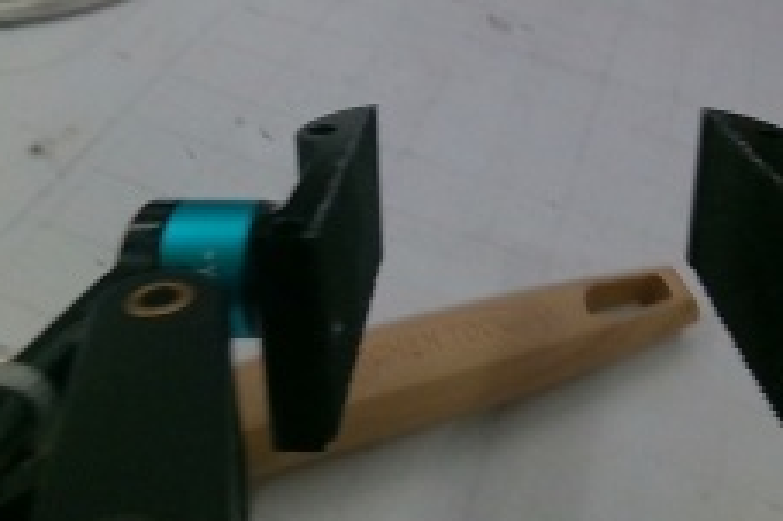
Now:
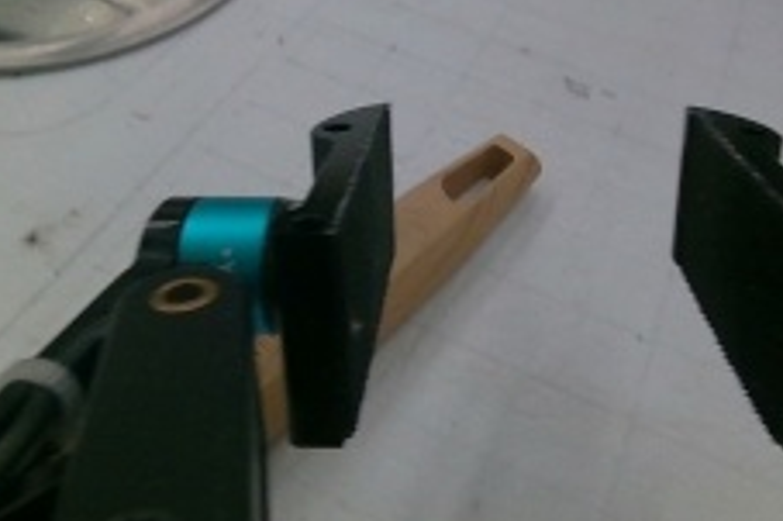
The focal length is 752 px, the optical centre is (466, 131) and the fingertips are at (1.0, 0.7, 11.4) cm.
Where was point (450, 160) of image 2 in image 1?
[391, 82]
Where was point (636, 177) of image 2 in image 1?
[550, 90]
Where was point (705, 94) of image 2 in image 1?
[608, 28]
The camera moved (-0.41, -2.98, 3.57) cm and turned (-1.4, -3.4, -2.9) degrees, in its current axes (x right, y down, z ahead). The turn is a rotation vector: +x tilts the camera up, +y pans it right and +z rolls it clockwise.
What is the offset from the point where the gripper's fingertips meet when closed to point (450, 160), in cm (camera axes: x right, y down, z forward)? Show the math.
Same point in image 1: (391, 82)
Lens distortion: small
Without the rotation = (391, 82) rotated by (1.4, 3.4, 2.9) degrees = (439, 61)
Parallax in y = 61 - 160 = -99 px
Pixels from centre = 61 - 131 = -70 px
Depth = (focal length · move down - pixels from centre · move ahead) / parallax = (752 · (-2.98) - (-70) · 3.57) / (-99) = (-2240.96 - (-249.9)) / (-99) = -1991.06 / (-99) = 20.1 cm
Right of the camera = (x - centre x) · depth / focal length = (450 - 466) · 20.1 / 752 = -0.4 cm
Down from the camera = (y - centre y) · depth / focal length = (160 - 131) · 20.1 / 752 = 0.8 cm
From the fingertips = (right, down, depth) - fingertips = (-0.4, 0.8, 20.1) - (1.0, 0.7, 11.4) = (-1.4, 0.1, 8.7) cm
Between the fingers? no
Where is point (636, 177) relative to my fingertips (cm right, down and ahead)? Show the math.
Same point in image 1: (550, 90)
Lens distortion: small
Without the rotation = (550, 90) rotated by (1.4, 3.4, 2.9) degrees = (598, 77)
Parallax in y = 77 - 177 = -100 px
Pixels from centre = 77 - 131 = -54 px
Depth = (focal length · move down - pixels from centre · move ahead) / parallax = (752 · (-2.98) - (-54) · 3.57) / (-100) = (-2240.96 - (-192.78)) / (-100) = -2048.18 / (-100) = 20.5 cm
Right of the camera = (x - centre x) · depth / focal length = (636 - 466) · 20.5 / 752 = 4.6 cm
Down from the camera = (y - centre y) · depth / focal length = (177 - 131) · 20.5 / 752 = 1.3 cm
From the fingertips = (right, down, depth) - fingertips = (4.6, 1.3, 20.5) - (1.0, 0.7, 11.4) = (3.6, 0.6, 9.1) cm
Between the fingers? no
